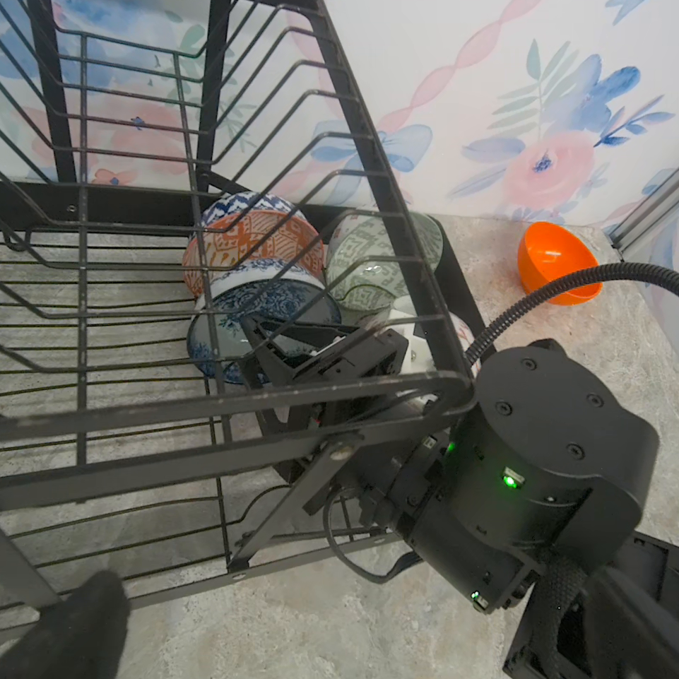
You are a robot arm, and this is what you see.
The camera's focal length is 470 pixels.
Someone sees this photo directly on a screen. Which half, right or left, should they look at to find the part of the orange-patterned bowl near (234, 236)?
Left.
Is the horizontal gap from the orange-patterned bowl near (234, 236) to the left edge bigger than half the image width?
No.
